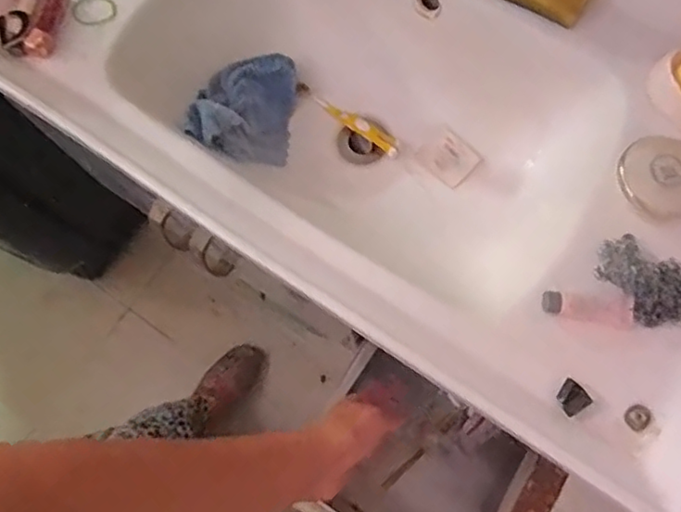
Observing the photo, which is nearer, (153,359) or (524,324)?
(524,324)

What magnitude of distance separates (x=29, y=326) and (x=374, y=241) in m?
1.110

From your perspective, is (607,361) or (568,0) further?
(568,0)

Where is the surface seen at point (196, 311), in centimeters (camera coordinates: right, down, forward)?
(-31.9, 11.7, 139.0)

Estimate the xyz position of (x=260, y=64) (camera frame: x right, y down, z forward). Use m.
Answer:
(-0.090, -0.218, 0.678)

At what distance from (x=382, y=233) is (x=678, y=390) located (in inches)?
12.47

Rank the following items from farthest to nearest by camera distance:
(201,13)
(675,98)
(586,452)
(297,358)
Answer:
(297,358)
(201,13)
(675,98)
(586,452)

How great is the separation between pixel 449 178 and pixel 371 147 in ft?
0.330

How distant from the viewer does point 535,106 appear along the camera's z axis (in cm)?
62.1

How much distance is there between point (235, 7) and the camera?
0.654 metres

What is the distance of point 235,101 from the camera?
25.71 inches

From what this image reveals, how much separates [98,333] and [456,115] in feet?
3.545

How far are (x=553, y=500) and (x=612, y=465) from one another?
767mm

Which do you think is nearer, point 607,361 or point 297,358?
point 607,361

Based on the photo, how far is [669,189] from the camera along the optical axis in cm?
49.9

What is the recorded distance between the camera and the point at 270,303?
4.473ft

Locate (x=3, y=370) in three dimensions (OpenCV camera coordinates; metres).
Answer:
(-0.787, 0.261, 1.484)

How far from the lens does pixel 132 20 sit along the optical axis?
2.024 ft

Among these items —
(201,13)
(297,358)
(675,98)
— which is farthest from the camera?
(297,358)

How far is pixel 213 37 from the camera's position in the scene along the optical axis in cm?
66.5

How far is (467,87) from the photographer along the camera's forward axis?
26.02 inches

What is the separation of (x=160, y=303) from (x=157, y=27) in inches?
34.19

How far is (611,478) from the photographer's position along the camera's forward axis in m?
0.463
